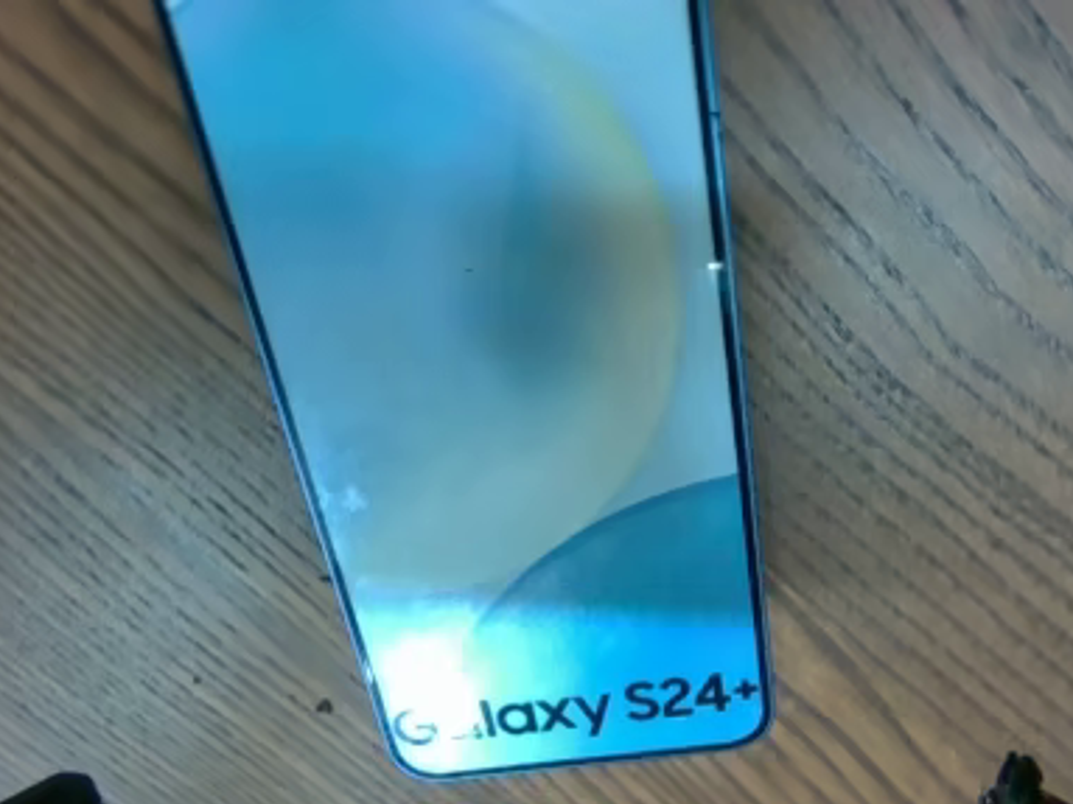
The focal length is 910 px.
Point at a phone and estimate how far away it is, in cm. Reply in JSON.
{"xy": [460, 144], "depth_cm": 13.0}
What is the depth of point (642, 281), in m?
0.138
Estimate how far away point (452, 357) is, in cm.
14.4
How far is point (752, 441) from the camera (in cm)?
15.6
